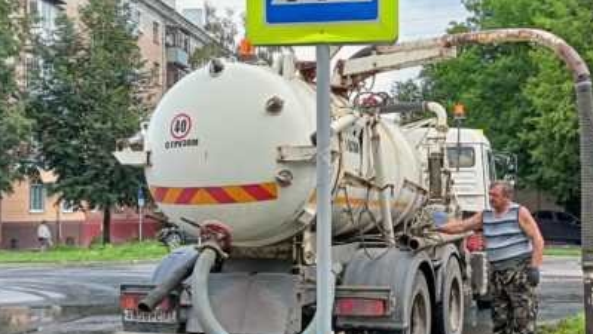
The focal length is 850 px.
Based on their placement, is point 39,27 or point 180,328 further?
point 39,27

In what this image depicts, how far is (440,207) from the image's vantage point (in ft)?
36.5

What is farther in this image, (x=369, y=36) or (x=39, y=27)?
(x=39, y=27)

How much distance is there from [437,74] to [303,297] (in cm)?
3846

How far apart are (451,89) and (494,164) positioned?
29685 mm

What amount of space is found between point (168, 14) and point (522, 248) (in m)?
50.6

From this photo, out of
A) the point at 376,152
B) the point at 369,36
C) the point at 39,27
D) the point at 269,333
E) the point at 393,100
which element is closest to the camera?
the point at 369,36

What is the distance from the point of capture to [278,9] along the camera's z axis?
426cm

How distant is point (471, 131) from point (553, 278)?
18.9ft

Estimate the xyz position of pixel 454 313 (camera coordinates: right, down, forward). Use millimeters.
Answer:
(1741, 1629, 9268)

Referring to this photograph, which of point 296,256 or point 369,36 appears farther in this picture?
point 296,256

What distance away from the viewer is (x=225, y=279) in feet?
23.7

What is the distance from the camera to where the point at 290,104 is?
6.77m

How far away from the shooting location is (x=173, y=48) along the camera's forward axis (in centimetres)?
5482

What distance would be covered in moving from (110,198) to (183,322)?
29.5 meters

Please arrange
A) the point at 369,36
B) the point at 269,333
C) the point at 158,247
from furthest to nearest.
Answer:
the point at 158,247, the point at 269,333, the point at 369,36

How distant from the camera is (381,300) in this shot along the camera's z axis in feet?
23.1

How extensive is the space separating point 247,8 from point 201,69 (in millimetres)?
2987

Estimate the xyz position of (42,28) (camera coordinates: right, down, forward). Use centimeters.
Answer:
(-1176, -642, 4074)

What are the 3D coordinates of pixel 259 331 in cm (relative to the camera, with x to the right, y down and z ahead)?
(-30, 133, 690)

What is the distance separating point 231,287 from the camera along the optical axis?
7.14 meters

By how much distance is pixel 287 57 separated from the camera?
290 inches

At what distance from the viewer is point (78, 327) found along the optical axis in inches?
456
